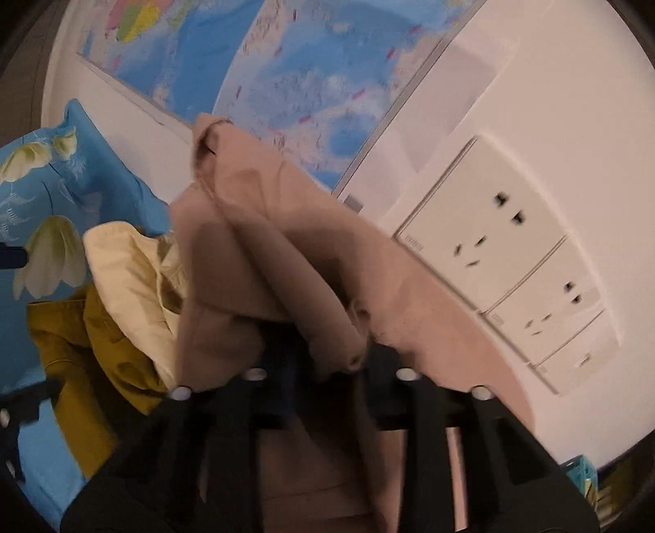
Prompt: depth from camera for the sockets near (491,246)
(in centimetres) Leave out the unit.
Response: 13.0

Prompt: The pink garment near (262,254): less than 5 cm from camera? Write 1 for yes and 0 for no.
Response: 0

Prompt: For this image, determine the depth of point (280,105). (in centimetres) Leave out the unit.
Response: 14.6

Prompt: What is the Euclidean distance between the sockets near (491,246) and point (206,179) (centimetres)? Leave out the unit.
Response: 17.2

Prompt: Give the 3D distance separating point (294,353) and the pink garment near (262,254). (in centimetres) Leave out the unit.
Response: 4.2

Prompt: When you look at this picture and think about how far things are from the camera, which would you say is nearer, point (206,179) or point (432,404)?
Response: point (432,404)

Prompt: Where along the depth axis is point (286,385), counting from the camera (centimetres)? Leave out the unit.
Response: 7.6

